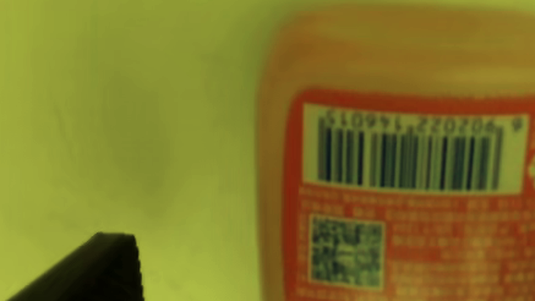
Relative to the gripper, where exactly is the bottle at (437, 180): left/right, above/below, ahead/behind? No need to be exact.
Right 7 mm, up 23 mm, back 15 mm
